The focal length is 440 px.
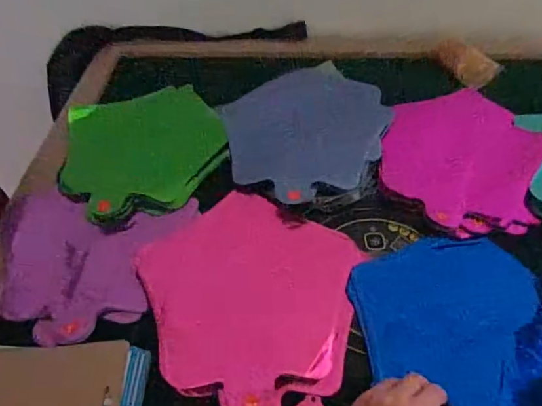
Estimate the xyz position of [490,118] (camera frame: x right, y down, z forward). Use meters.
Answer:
(0.327, -0.127, 0.656)

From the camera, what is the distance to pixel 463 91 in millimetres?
704

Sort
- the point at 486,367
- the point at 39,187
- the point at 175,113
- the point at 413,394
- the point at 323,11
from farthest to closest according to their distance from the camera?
the point at 323,11
the point at 175,113
the point at 39,187
the point at 486,367
the point at 413,394

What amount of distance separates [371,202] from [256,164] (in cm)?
15.9

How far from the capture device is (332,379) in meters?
0.429

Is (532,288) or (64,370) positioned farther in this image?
(532,288)

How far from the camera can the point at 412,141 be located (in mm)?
622

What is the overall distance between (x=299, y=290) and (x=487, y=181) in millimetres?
296

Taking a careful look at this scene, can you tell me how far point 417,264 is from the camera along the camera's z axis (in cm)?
50.1

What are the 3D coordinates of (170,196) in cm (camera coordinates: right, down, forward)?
(-13.2, -0.8, 57.1)

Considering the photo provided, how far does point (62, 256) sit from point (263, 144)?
291 millimetres

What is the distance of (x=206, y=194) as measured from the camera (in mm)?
575

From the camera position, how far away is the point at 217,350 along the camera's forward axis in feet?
1.416

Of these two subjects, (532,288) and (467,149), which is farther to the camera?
(467,149)

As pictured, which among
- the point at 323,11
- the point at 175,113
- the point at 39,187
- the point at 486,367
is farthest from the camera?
the point at 323,11

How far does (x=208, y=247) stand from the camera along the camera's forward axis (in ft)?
1.707

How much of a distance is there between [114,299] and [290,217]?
0.724 ft

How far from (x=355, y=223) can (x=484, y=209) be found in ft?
0.534

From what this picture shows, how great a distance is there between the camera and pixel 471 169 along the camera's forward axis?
1.933ft

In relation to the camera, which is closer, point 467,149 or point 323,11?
point 467,149

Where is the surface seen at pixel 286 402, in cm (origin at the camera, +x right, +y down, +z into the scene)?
(1.5, 18.8, 41.2)

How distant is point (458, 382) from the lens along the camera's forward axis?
42.0 cm

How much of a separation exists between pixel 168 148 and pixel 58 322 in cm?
27.3
